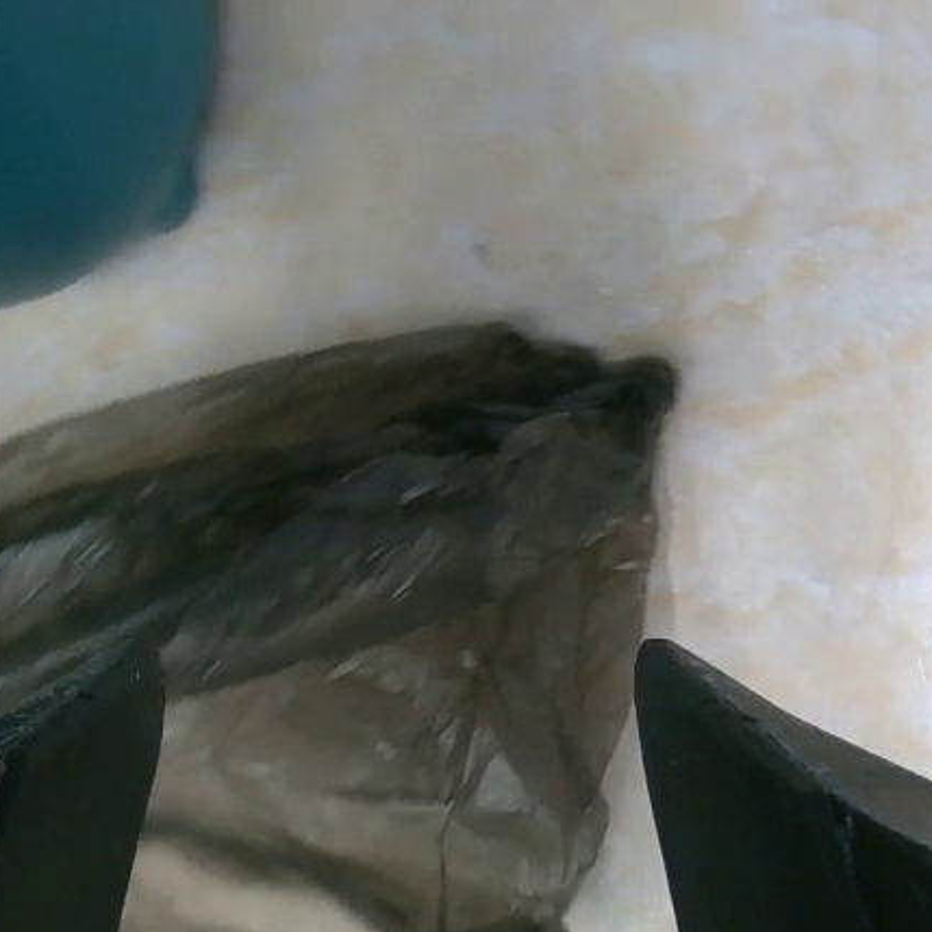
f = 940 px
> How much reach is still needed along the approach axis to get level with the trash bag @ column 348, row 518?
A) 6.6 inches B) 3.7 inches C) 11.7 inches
B
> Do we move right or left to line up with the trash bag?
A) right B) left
B
